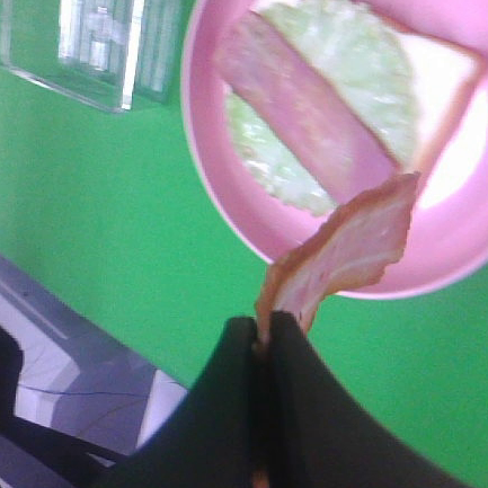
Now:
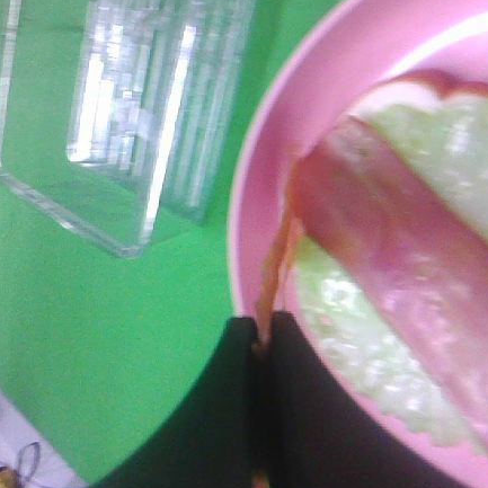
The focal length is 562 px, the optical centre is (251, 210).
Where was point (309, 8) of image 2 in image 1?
out of view
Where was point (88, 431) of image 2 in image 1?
[83, 272]
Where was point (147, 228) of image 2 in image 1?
[126, 99]
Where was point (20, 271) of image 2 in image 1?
[20, 158]
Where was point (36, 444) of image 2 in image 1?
hidden
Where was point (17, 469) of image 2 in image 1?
hidden
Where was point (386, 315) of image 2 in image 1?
[277, 135]
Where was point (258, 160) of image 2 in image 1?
[198, 46]
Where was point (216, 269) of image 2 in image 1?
[174, 135]
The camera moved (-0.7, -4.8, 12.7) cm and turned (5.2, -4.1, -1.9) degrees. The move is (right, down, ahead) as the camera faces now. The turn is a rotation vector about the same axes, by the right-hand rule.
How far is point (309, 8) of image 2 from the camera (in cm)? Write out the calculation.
Same point in image 1: out of view, so can't triangulate
Depth by eye ≈ 23.1 cm
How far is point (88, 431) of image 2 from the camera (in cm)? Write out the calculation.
Same point in image 1: (83, 272)
Lens distortion: small
Corrected for the turn = (83, 272) rotated by (-5.2, 4.1, 1.9) degrees = (121, 318)
Parallax in y = 318 - 431 = -113 px
Pixels from centre = 318 - 210 = 108 px
Depth = (focal length * move down - pixels from centre * move ahead) / parallax = (562 * (-4.8) - 108 * 12.7) / (-113) = (-2697.6 - 1371.6) / (-113) = -4069.2 / (-113) = 36.0 cm
